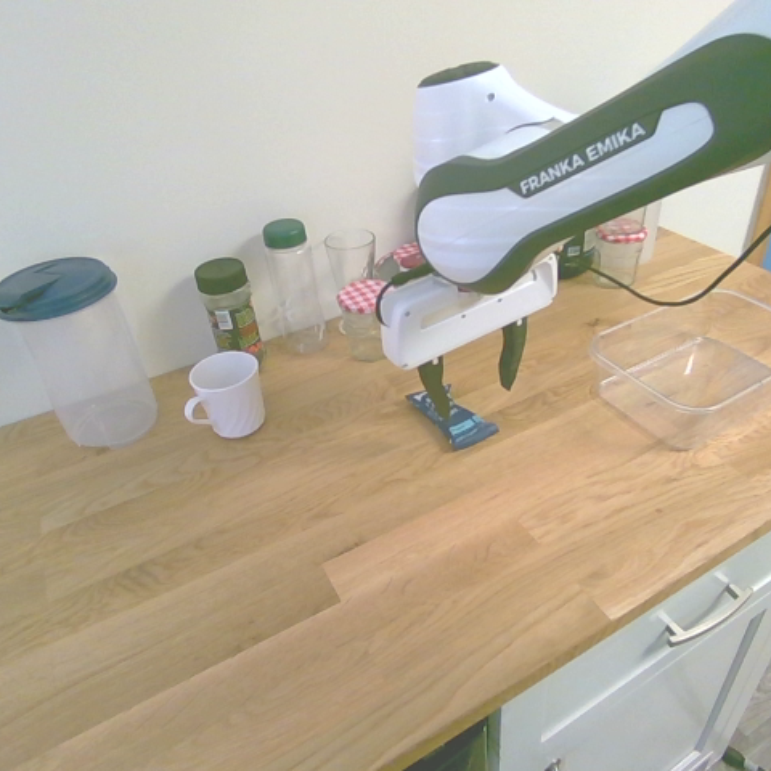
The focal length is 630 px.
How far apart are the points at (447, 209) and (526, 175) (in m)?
0.063
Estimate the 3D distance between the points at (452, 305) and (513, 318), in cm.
8.4
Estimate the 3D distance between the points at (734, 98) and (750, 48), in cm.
2.2
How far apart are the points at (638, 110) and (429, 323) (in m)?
0.310
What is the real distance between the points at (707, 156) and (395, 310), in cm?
31.6
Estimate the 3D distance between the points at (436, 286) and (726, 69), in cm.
32.6
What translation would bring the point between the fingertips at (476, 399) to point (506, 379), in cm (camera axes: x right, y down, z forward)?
3.5, -2.2, 0.1
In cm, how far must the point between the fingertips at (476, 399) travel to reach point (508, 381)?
4.2
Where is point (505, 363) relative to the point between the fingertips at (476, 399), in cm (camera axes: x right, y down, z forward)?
3.2, -4.0, -1.0
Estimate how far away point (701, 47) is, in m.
0.317
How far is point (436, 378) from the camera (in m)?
0.662
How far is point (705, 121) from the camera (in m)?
0.318
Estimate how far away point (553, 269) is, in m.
0.650
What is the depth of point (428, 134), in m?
0.516
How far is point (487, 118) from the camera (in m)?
0.495
